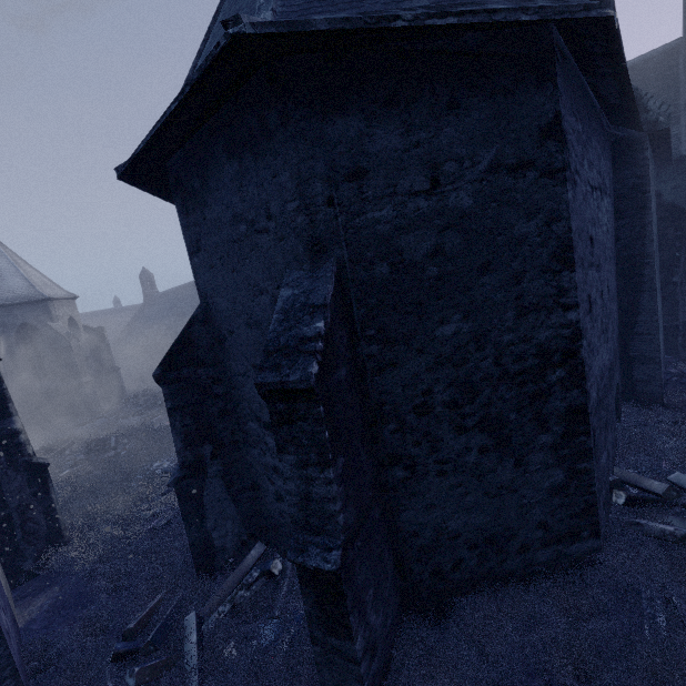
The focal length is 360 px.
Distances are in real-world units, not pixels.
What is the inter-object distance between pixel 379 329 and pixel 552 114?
3287 mm

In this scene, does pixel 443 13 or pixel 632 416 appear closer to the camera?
pixel 443 13

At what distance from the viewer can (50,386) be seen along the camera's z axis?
835 inches

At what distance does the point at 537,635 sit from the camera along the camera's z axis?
169 inches

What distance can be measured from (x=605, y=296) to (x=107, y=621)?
10176 millimetres

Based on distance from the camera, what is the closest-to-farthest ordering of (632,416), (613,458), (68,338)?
(613,458) → (632,416) → (68,338)

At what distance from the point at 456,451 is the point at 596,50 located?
5443 mm

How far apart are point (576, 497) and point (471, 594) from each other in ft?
6.55

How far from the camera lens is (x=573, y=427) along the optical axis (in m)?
4.83

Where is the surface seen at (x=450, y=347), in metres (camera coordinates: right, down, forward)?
(1.34, 0.07, 4.47)

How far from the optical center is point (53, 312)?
848 inches

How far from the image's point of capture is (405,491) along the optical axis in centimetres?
464

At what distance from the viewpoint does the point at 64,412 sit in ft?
71.2

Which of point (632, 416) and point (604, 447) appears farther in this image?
point (632, 416)

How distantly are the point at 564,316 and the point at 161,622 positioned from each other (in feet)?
23.6

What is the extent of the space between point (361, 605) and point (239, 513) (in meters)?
3.34

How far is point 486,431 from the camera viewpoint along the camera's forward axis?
4677mm

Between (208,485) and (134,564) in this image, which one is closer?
(208,485)

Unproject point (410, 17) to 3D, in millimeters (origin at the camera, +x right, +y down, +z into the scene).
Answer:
(623, -3036, 3315)

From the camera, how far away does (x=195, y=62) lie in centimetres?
573

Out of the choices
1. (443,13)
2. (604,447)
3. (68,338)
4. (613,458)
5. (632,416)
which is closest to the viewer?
(443,13)

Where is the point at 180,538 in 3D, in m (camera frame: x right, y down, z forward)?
(-3.49, 4.20, 7.60)

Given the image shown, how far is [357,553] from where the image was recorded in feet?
12.7
